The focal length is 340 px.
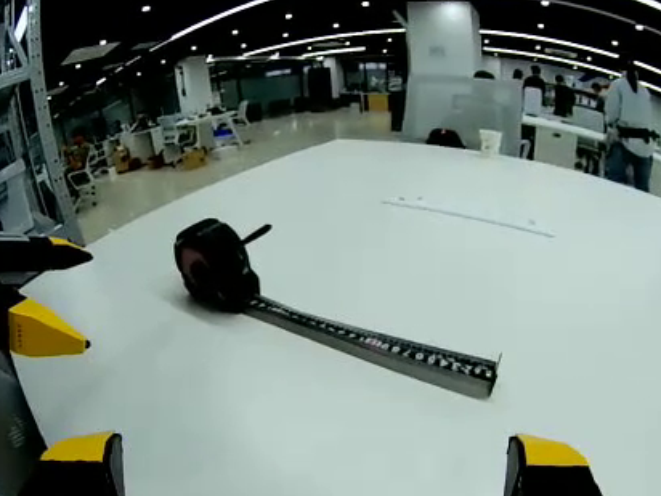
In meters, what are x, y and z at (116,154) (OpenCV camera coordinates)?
(-3.461, -1.594, 4.612)

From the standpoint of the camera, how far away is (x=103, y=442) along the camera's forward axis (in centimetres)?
7.6

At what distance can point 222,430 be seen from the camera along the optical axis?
0.664 feet

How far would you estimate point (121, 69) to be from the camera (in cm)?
474.6

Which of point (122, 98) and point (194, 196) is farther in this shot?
point (122, 98)

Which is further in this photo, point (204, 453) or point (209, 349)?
point (209, 349)

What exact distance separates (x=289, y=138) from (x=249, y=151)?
62.4 cm

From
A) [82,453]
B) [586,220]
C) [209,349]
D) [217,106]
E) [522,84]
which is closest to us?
[82,453]

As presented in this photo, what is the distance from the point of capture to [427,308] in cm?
31.0

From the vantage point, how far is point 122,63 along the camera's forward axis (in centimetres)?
466.5

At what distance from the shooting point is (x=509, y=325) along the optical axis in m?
0.28

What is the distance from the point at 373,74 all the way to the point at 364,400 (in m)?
6.09

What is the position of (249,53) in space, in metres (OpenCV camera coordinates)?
(-1.381, -3.464, 5.186)

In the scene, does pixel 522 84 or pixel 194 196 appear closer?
pixel 194 196

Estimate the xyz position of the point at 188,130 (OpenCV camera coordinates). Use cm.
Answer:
(-211.0, -180.2, 459.6)

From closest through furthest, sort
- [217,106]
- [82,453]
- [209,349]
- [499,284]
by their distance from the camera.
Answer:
[82,453] < [209,349] < [499,284] < [217,106]

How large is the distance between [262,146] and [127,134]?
2.35 m

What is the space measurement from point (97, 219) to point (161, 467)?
12.368 ft

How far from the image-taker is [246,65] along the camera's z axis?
17.149 ft

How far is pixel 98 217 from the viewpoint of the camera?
10.067 feet

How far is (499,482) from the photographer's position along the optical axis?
0.15 m

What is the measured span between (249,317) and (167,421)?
133 mm

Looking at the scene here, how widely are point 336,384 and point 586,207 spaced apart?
0.62m
